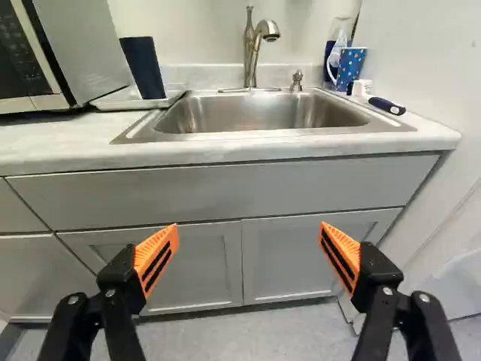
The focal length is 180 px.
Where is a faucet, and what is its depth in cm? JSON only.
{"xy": [266, 30], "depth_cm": 47.4}
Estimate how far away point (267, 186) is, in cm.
38.9
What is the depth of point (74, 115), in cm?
48.0
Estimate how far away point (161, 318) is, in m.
0.78
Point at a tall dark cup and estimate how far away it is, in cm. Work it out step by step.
Position in the image: (139, 48)
Edges: (131, 70), (158, 64)
Size in pixels = √((158 - 131)² + (70 - 64)²) = 28 px
Real size ≈ 7.7 cm
Distance from the camera = focal length × real size / size in pixels = 180 × 7.7 / 28 = 49.5 cm
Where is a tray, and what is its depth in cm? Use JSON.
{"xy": [106, 103], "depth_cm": 50.1}
